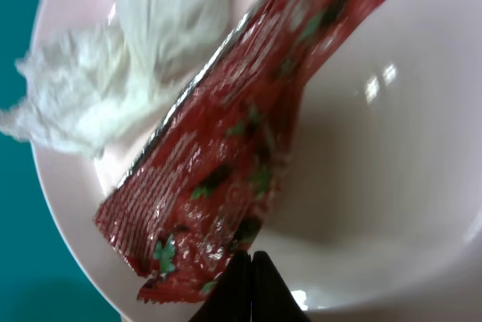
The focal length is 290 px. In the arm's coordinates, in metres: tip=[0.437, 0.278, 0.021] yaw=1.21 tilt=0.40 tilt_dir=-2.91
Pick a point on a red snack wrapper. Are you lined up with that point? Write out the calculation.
Red snack wrapper: at (184, 211)
Going straight down, the gripper lands at: (261, 244)
Offset right in the image: about -0.022 m
Offset up in the image: about 0.018 m
Image right, in the arm's axes = (cos(yaw), sin(yaw)) = (cos(1.21), sin(1.21)) = (0.353, 0.936)
Image up, in the arm's axes = (-sin(yaw), cos(yaw)) = (-0.936, 0.353)
Move = offset right * image right + offset up * image up = -0.022 * (0.353, 0.936) + 0.018 * (-0.936, 0.353) = (-0.025, -0.014) m
Target = tip + move = (0.437, 0.278) + (-0.025, -0.014) = (0.412, 0.264) m
Distance to move = sqrt((-0.025)^2 + (-0.014)^2) = 0.029 m
Lined up (within 0.02 m)? 0.029 >= 0.02, so no
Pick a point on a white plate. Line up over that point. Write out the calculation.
White plate: at (398, 238)
Going straight down, the gripper lands at: (261, 244)
Offset right in the image: about 0.049 m
Offset up in the image: about 0.007 m
Image right, in the arm's axes = (cos(yaw), sin(yaw)) = (cos(1.21), sin(1.21)) = (0.353, 0.936)
Image up, in the arm's axes = (-sin(yaw), cos(yaw)) = (-0.936, 0.353)
Move = offset right * image right + offset up * image up = 0.049 * (0.353, 0.936) + 0.007 * (-0.936, 0.353) = (0.011, 0.048) m
Target = tip + move = (0.437, 0.278) + (0.011, 0.048) = (0.448, 0.326) m
Distance to move = sqrt(0.011^2 + 0.048^2) = 0.049 m
Already lined up (within 0.02 m)? 0.049 >= 0.02, so no
